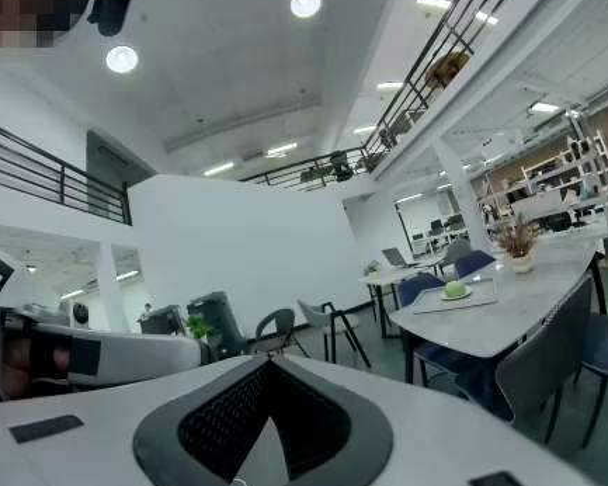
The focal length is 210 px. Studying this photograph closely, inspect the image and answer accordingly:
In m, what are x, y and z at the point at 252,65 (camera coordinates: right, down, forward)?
(-1.103, -4.368, 4.273)

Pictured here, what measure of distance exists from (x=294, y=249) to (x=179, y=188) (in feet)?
7.979

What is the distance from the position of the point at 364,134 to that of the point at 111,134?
8565 mm

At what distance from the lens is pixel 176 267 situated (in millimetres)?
3284

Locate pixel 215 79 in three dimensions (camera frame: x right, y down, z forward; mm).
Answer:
(-2020, -4097, 4254)

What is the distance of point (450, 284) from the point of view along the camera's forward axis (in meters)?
0.908

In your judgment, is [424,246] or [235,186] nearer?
[235,186]

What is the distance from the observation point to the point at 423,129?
336.7 centimetres

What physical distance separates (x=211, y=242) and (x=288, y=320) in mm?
2092

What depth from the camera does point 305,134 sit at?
766.8cm

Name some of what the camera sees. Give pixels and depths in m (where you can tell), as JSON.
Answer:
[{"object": "long grey table", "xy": [535, 301]}, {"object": "small round green vegetable", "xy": [458, 288], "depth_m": 0.860}]

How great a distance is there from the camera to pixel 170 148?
222.82 inches

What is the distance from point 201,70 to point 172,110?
1383 mm

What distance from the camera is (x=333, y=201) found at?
3917 millimetres

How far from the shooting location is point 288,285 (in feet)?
11.716

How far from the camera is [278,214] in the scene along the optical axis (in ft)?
12.217

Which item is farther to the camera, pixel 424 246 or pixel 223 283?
pixel 424 246

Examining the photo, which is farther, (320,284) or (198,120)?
(198,120)
